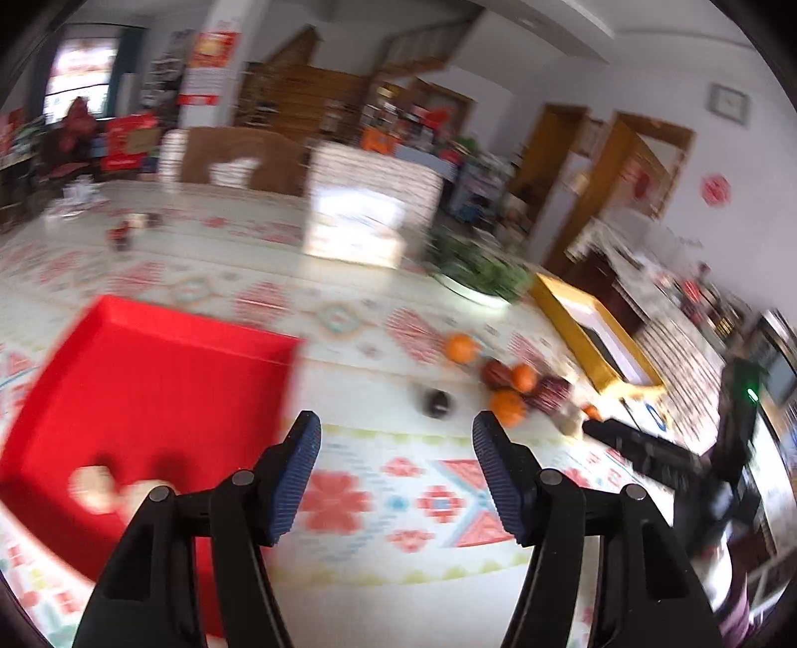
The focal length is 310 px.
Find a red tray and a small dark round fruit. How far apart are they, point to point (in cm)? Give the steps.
Red tray: pixel (148, 392), depth ≈ 18.8 cm
Small dark round fruit: pixel (496, 377), depth ≈ 32.5 cm
Gap in the image plane ≈ 31.6 cm
Depth gap = 32.5 − 18.8 = 13.7 cm
Distance = √(gap in the image plane² + depth gap²) = √(31.6² + 13.7²) = 34.4 cm
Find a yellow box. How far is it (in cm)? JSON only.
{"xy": [546, 289], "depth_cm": 56.9}
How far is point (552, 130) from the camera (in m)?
2.88
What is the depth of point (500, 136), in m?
3.89
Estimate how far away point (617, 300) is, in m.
1.40
